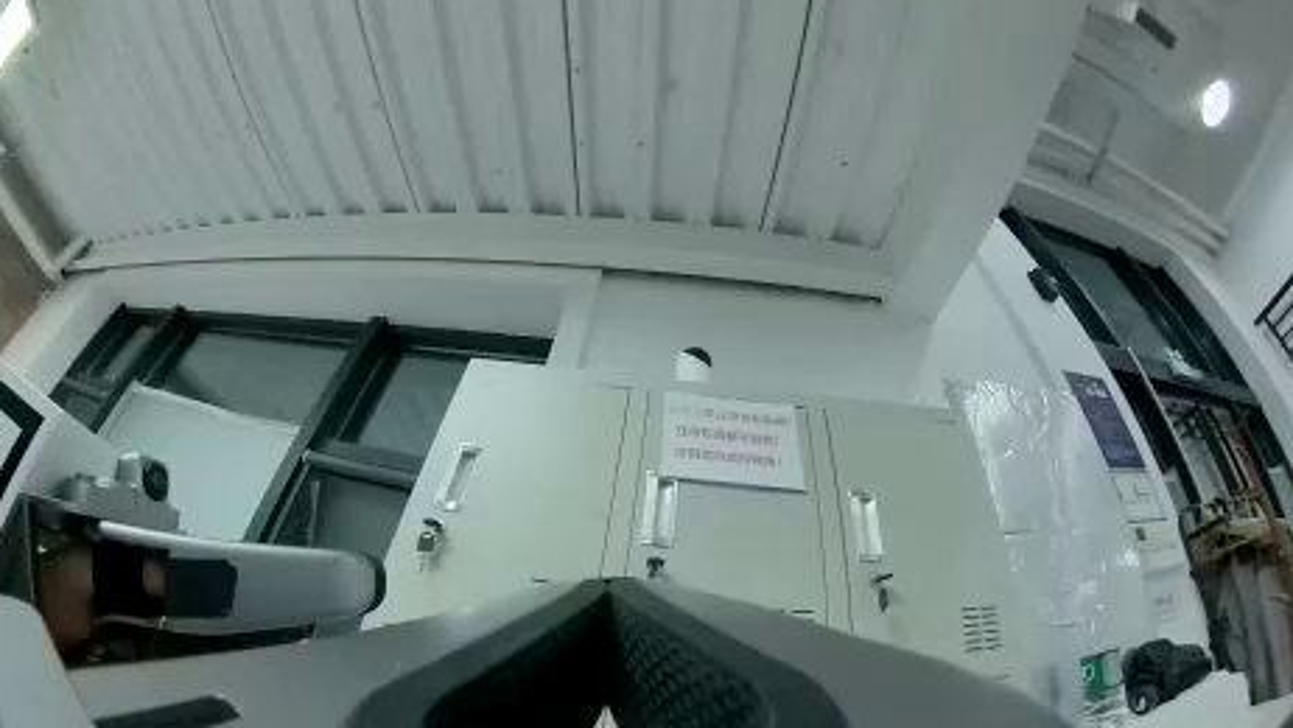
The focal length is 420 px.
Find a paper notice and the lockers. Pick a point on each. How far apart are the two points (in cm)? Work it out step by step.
Paper notice: pixel (729, 441), depth ≈ 62.1 cm
Lockers: pixel (737, 519), depth ≈ 54.6 cm
Difference across the image ≈ 9.8 cm
Depth difference = 62.1 - 54.6 = 7.5 cm
Distance = √(difference across the image² + depth difference²) = √(9.8² + 7.5²) = 12.3 cm
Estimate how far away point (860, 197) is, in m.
1.373
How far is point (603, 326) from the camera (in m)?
1.427
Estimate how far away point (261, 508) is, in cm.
118.4
